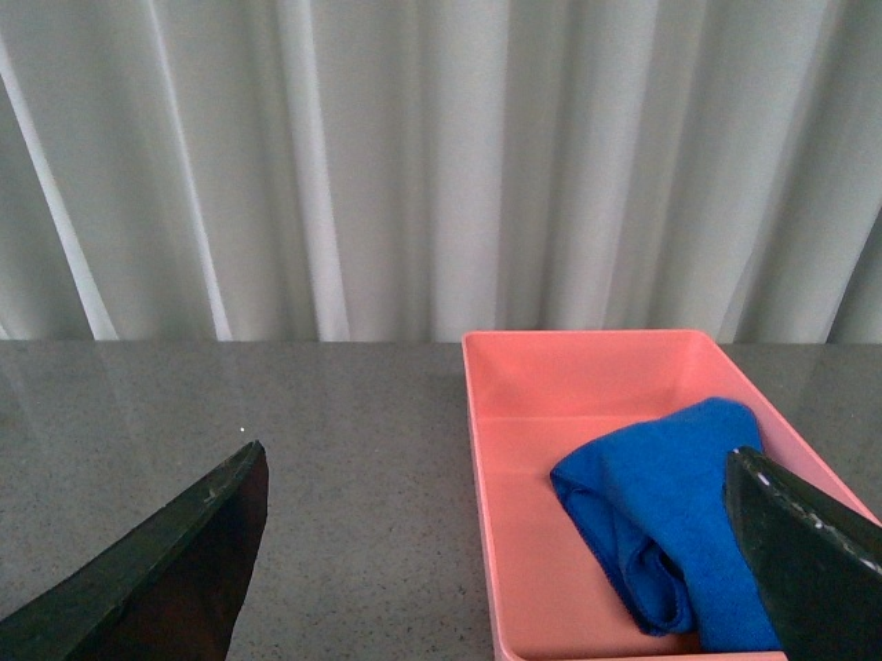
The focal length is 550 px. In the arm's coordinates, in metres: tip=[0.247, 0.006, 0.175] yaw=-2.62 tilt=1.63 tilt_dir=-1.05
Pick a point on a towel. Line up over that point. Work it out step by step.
Towel: pixel (638, 489)
Where the gripper would land: below the image
Error right in the image ≈ 0.130 m
Error up in the image ≈ 0.225 m
Image right, in the arm's axes = (cos(yaw), sin(yaw)) = (cos(-2.62), sin(-2.62)) = (-0.867, -0.498)
Image up, in the arm's axes = (-sin(yaw), cos(yaw)) = (0.498, -0.867)
Move = error right × image right + error up × image up = 0.130 × (-0.867, -0.498) + 0.225 × (0.498, -0.867) = (-0.001, -0.260) m
Target = tip + move = (0.247, 0.006) + (-0.001, -0.260) = (0.246, -0.254) m
Length of the move = √((-0.001)² + (-0.260)²) = 0.260 m
Already lined up (within 0.02 m)? 0.260 ≥ 0.02, so no
